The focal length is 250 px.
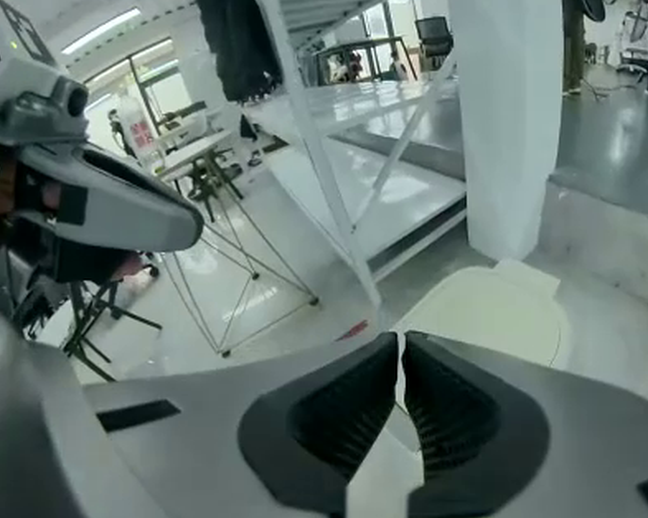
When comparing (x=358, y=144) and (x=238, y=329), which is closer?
(x=238, y=329)

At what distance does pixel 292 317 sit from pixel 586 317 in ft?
3.396

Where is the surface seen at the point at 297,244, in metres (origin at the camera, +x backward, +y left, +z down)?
(-1.384, 0.143, -0.074)

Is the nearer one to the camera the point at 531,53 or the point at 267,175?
the point at 531,53

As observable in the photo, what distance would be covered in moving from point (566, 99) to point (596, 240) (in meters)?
1.629

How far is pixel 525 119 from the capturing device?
15.39 inches

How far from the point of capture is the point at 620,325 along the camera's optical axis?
40.7cm

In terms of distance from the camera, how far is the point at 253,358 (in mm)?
941

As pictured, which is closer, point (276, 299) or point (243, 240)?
point (276, 299)

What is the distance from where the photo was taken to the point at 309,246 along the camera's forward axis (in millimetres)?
1337

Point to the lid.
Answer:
(493, 314)

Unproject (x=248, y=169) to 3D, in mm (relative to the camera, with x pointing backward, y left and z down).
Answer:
(-2930, 951, -1036)

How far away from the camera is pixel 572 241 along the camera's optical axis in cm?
56.1

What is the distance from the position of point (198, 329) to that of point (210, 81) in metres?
4.449

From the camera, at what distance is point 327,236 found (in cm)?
102.2

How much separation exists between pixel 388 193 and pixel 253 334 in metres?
0.810

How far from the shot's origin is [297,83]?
44.4cm

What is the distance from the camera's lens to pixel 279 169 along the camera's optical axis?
1.948 metres
